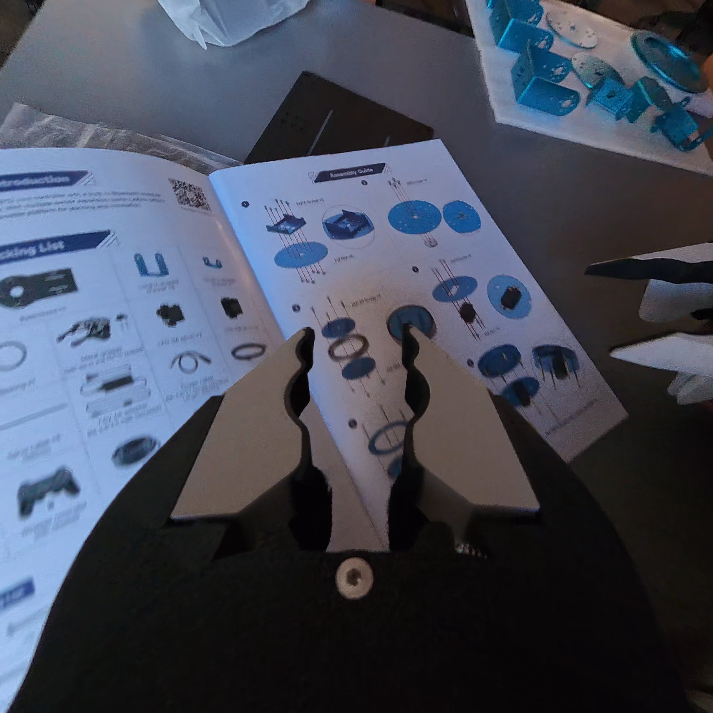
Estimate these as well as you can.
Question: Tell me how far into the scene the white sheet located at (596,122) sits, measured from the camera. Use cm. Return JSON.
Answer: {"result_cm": 36.4}

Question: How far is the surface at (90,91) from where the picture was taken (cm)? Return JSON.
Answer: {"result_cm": 23.3}

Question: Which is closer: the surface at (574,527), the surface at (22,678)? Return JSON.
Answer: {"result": "surface at (574,527)"}

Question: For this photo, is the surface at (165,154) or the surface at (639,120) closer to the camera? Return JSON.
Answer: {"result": "surface at (165,154)"}

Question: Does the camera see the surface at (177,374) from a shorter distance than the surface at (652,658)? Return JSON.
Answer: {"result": false}

